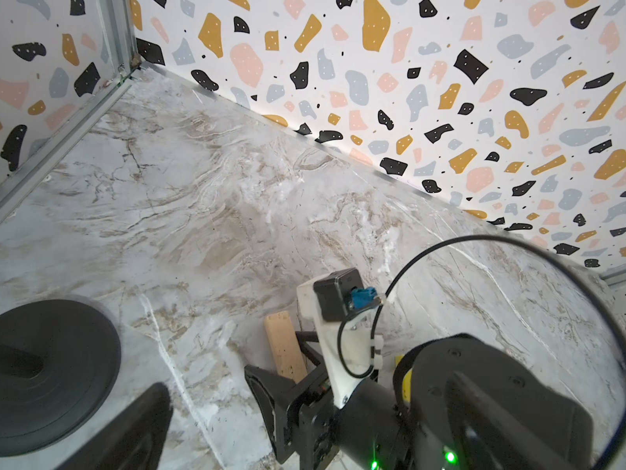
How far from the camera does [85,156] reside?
0.318 m

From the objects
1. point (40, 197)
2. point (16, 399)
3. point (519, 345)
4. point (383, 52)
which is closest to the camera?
point (16, 399)

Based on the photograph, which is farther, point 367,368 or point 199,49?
point 199,49

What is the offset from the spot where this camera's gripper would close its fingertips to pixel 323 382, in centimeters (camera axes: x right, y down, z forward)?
(1.3, 5.8, 11.7)

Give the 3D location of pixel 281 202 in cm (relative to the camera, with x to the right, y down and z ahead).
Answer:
(-5.0, -4.6, 40.8)

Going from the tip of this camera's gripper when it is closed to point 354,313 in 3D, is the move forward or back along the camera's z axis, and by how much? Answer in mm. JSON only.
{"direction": "forward", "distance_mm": 93}

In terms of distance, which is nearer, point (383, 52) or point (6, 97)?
point (6, 97)

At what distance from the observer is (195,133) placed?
1.331 feet

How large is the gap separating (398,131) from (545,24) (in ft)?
0.691

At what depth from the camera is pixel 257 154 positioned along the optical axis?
1.429 feet

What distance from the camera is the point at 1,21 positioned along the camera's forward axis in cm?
26.4

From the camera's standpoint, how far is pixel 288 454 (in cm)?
18.6

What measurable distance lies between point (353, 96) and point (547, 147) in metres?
0.354

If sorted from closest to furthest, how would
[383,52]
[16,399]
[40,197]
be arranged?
[16,399] < [40,197] < [383,52]

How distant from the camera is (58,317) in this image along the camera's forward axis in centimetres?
22.6

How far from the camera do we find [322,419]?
18.8cm

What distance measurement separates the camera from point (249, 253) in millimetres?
345

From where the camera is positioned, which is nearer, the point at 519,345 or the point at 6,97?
the point at 6,97

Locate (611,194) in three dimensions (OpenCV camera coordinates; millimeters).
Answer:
(574, -73, 550)

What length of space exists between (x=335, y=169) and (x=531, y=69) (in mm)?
309

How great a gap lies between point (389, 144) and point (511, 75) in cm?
19.3

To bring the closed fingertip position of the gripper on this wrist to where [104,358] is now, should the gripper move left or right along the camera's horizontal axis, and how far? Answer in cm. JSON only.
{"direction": "left", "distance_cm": 18.7}

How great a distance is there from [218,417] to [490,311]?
46.1 cm

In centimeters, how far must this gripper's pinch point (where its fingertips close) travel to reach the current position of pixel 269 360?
21.5

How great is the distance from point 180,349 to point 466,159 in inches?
22.32

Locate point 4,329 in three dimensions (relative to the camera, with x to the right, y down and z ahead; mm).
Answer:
(-262, 75, 205)

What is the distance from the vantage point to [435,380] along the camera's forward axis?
0.464ft
